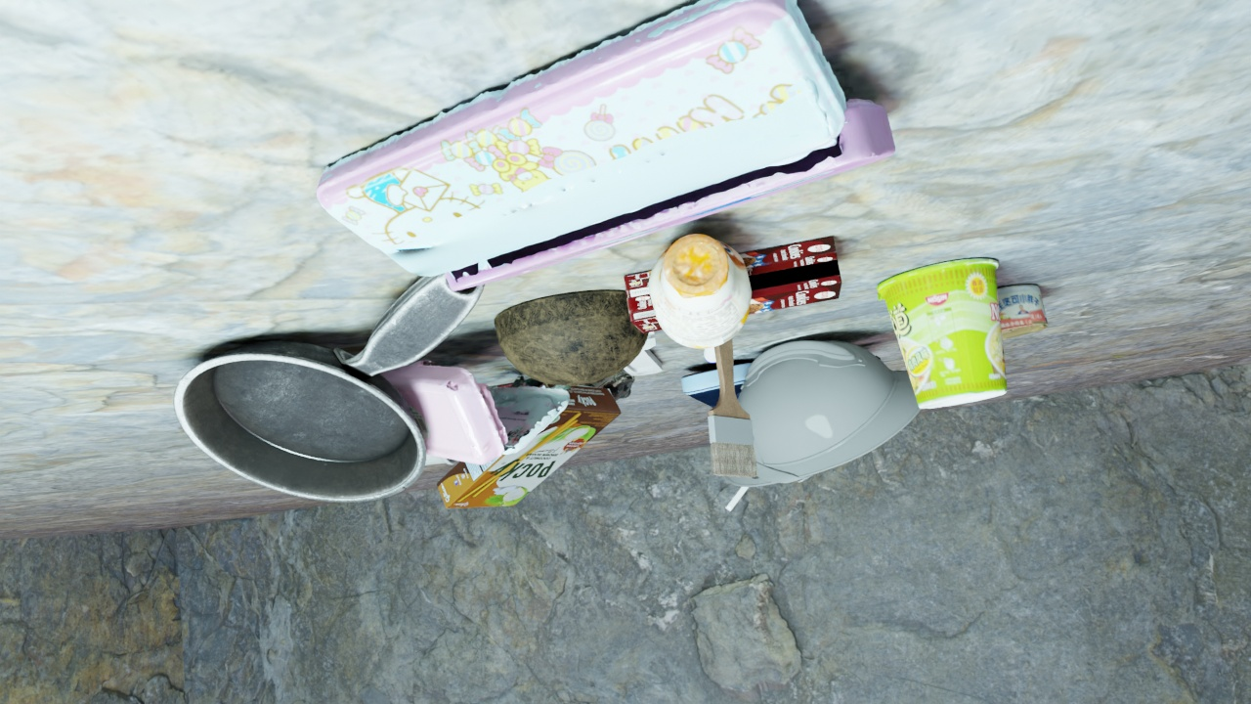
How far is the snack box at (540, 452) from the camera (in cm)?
94.9
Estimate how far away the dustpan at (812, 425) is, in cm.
115.5
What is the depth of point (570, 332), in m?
0.661
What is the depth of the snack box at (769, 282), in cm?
61.8
